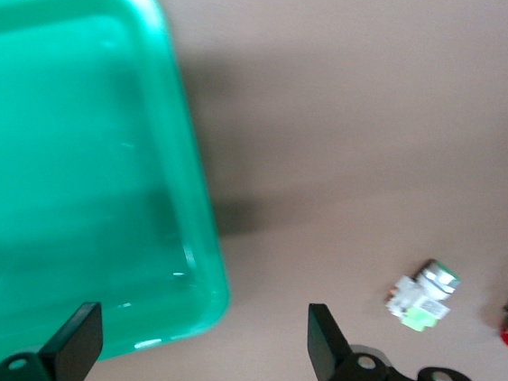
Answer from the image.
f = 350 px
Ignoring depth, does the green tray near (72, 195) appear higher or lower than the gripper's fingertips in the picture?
higher

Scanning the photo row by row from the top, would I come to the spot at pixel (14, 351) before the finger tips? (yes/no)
no

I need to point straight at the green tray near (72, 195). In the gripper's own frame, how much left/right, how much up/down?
10.2 cm to the left, then 4.3 cm up

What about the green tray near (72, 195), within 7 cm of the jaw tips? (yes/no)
no

